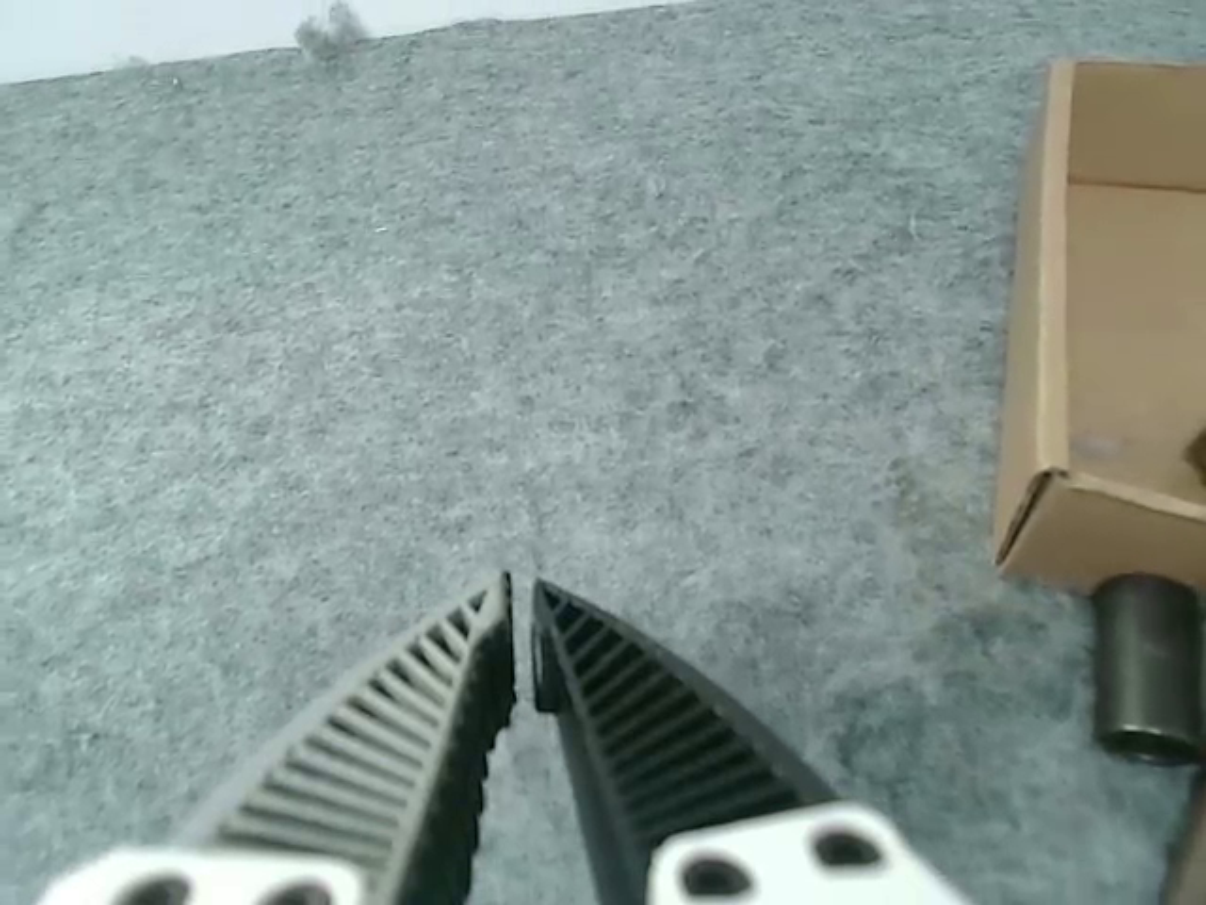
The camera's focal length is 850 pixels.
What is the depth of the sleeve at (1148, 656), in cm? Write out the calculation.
Physical size ≈ 3.5 cm
Endpoints: (1147, 575), (1150, 760)
Apparent size = √((1150 - 1147)² + (760 - 575)²) = 185 px
Depth = focal length × physical size / apparent size = 850 × 3.5 / 185 = 16.1 cm
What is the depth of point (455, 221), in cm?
26.2
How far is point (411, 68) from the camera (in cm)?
30.9
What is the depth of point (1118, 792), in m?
0.16
